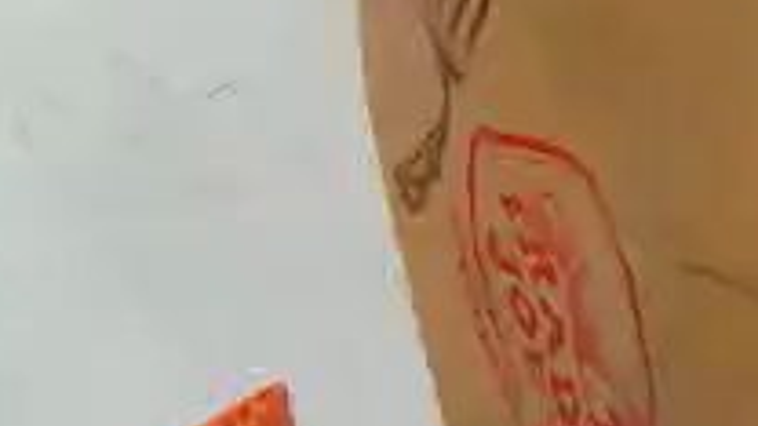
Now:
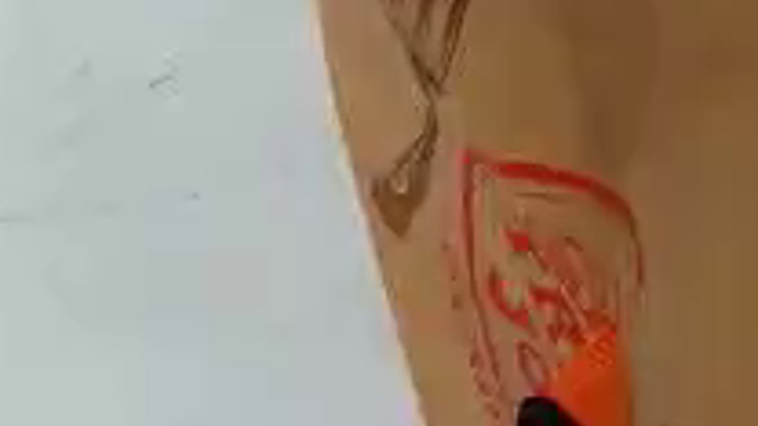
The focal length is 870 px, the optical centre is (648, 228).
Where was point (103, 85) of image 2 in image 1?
[169, 91]
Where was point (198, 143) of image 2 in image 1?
[247, 140]
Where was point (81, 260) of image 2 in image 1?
[144, 239]
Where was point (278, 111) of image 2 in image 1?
[315, 113]
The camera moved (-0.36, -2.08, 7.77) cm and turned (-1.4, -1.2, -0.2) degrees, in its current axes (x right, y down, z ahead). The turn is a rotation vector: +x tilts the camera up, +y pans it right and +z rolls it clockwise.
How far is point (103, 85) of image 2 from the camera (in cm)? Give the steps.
Same point in image 1: (169, 91)
Lens distortion: small
With the camera's turn undone = (169, 91) rotated by (1.4, 1.2, 0.2) degrees = (191, 69)
Parallax in x = 191 − 103 = 88 px
Pixels from centre = 191 − 648 = -457 px
Depth = (focal length × move right − pixels from centre × move ahead) / parallax = (870 × (-0.36) − (-457) × 7.77) / 88 = (-313.2 − (-3550.89)) / 88 = 3237.69 / 88 = 36.8 cm
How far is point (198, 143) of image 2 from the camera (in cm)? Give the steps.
Same point in image 1: (247, 140)
Lens distortion: small
With the camera's turn undone = (247, 140) rotated by (1.4, 1.2, 0.2) degrees = (268, 118)
Parallax in x = 268 − 198 = 70 px
Pixels from centre = 268 − 648 = -380 px
Depth = (focal length × move right − pixels from centre × move ahead) / parallax = (870 × (-0.36) − (-380) × 7.77) / 70 = (-313.2 − (-2952.6)) / 70 = 2639.4 / 70 = 37.7 cm
